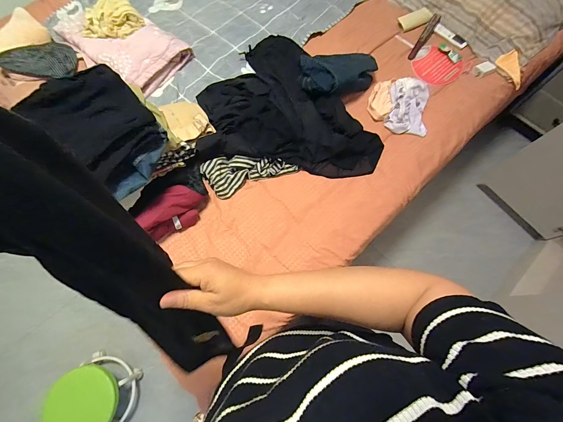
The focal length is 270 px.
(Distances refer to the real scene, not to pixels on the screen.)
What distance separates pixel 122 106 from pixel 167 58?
0.52 meters

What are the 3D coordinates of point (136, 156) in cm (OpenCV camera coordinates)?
(-36.6, -13.8, 68.5)

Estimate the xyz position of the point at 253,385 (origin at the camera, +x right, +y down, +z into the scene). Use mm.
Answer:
(-29, 182, 281)

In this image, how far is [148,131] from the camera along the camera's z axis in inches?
27.53

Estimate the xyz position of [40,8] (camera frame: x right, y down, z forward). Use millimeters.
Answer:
(-1151, -967, 1294)

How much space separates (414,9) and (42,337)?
255.0 centimetres

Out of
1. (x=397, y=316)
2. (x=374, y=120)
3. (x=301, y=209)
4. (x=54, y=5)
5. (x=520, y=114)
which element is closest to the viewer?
(x=397, y=316)

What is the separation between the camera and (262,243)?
2.852ft

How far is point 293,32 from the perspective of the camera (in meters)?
1.23

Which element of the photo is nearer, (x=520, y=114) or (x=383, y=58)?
(x=383, y=58)

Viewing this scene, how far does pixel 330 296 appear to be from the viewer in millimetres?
329

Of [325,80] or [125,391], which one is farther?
[125,391]

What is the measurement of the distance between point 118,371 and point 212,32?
5.089 ft

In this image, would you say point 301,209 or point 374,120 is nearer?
point 301,209

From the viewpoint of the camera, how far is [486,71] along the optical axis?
1.16 meters

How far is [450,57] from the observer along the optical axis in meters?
1.23

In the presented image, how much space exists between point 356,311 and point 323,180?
26.87 inches

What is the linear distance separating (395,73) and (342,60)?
24.7 cm

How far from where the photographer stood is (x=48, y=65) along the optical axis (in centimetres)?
91.5

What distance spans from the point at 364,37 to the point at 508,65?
64.5cm

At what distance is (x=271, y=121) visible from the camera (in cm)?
93.0

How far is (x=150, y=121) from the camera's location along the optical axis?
0.70 m

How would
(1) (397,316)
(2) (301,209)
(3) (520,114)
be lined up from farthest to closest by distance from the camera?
1. (3) (520,114)
2. (2) (301,209)
3. (1) (397,316)
